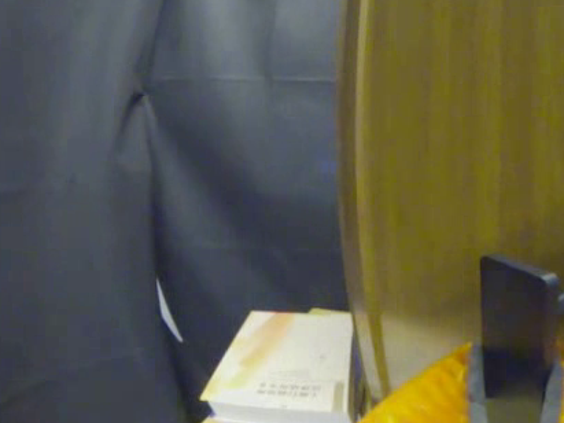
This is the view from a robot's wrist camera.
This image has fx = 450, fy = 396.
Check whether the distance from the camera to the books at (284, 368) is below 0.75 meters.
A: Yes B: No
A
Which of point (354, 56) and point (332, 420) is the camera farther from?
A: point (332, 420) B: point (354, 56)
A
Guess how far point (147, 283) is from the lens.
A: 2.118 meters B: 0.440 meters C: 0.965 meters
C
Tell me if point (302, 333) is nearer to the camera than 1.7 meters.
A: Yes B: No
A
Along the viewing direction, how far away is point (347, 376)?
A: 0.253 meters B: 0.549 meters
B
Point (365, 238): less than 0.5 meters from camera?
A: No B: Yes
B
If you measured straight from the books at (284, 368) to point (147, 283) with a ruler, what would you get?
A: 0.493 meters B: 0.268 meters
A
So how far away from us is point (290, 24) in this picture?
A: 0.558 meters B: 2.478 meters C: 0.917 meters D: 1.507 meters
C
